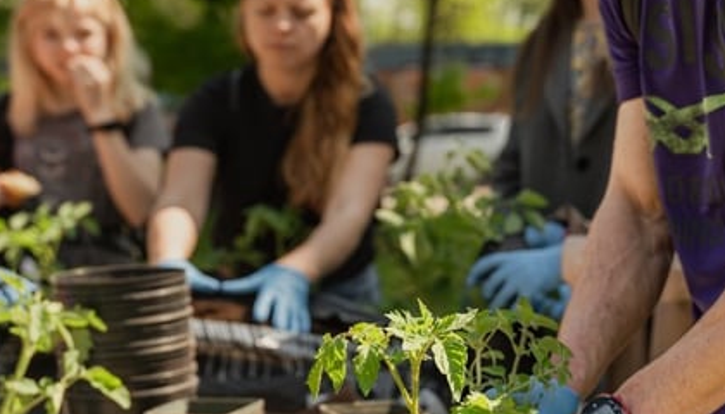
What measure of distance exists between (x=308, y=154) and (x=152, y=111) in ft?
2.62

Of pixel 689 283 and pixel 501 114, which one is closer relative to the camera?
pixel 689 283

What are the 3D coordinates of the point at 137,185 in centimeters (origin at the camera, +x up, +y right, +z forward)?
(6, -61, 362)

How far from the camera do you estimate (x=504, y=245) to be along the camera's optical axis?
2876mm

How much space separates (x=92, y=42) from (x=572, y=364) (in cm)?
229

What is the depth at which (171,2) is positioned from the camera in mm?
9575

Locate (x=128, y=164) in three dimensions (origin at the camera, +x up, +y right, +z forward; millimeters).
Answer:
(116, -640, 3629)

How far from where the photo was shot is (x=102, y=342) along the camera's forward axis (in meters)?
2.18

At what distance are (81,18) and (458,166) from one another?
1158 millimetres

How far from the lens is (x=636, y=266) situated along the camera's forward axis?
6.11ft

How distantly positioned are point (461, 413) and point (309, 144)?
6.50 feet

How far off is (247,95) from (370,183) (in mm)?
414

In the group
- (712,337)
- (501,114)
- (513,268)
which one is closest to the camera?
(712,337)

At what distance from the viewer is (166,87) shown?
27.7ft

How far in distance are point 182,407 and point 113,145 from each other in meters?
1.67

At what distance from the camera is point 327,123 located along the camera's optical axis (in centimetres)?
324

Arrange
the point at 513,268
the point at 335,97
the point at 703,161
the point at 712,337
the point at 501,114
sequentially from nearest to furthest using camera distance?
the point at 712,337
the point at 703,161
the point at 513,268
the point at 335,97
the point at 501,114

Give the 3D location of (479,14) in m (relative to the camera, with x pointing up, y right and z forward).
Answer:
(2.90, 1.76, 19.92)

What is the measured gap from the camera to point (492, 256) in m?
2.74

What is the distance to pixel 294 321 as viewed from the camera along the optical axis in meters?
2.71

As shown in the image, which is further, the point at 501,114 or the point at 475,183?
the point at 501,114

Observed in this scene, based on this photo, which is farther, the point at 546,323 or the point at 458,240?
the point at 458,240

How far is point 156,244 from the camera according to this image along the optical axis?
3.15 meters
